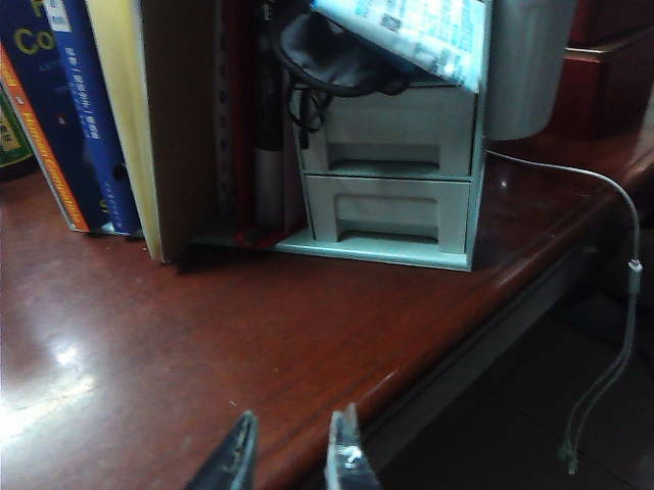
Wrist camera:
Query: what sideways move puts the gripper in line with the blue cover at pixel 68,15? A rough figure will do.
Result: Left by 169 mm.
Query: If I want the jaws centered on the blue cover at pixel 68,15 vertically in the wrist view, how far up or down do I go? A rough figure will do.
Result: Up by 50 mm.
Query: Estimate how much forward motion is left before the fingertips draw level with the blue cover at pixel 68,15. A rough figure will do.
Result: 271 mm.
